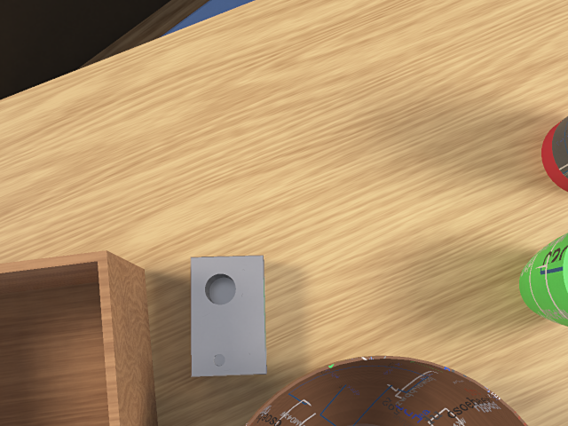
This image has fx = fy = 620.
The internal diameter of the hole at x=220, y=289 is 1.7 centimeters.
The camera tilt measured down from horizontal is 79 degrees.
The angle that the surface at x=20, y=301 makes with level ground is 0 degrees.
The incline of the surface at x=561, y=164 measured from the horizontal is 90 degrees.
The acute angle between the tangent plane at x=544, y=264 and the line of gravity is 4 degrees.
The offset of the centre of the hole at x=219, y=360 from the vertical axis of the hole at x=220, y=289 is 3.7 centimeters.
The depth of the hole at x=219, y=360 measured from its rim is 0.4 centimeters.
